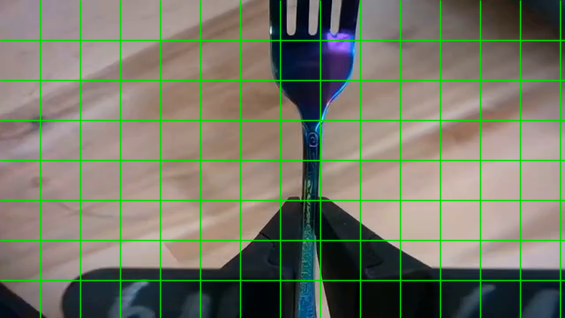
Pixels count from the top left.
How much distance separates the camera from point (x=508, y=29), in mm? 118 mm
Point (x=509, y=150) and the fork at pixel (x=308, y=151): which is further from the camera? Point (x=509, y=150)
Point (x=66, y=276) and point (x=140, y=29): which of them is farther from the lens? Point (x=66, y=276)
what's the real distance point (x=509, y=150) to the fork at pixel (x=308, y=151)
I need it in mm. 124 mm
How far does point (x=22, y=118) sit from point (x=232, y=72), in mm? 85 mm
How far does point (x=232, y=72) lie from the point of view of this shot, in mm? 114 mm
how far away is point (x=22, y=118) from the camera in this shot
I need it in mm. 111 mm
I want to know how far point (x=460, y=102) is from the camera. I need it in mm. 131 mm
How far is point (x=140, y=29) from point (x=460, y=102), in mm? 139 mm
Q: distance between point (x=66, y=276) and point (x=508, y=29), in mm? 240 mm
